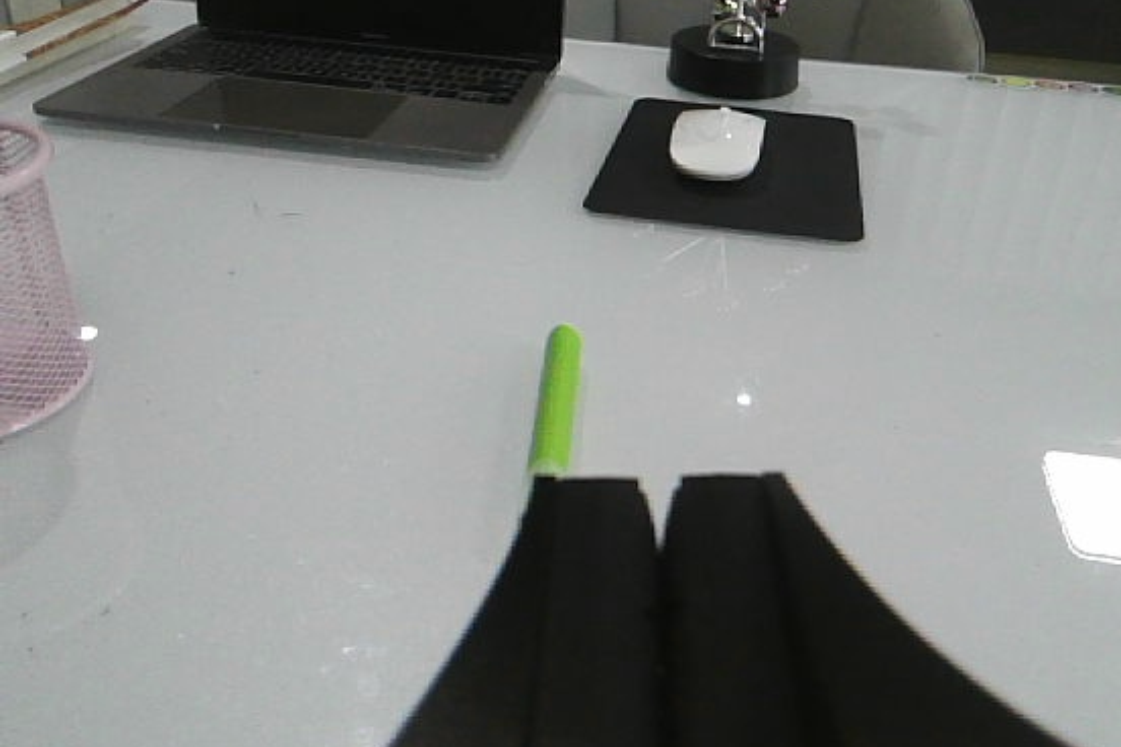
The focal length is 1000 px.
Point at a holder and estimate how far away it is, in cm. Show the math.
Location: (35, 281)
Endpoints: (46, 139), (46, 419)
Span in pixels = 419 - 139 = 280 px
Real span ≈ 10.6 cm
Distance from the camera = focal length · real span / span in pixels = 1000 · 10.6 / 280 = 37.9 cm
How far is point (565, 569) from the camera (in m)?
0.10
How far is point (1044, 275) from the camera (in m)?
0.55
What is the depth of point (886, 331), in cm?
48.6
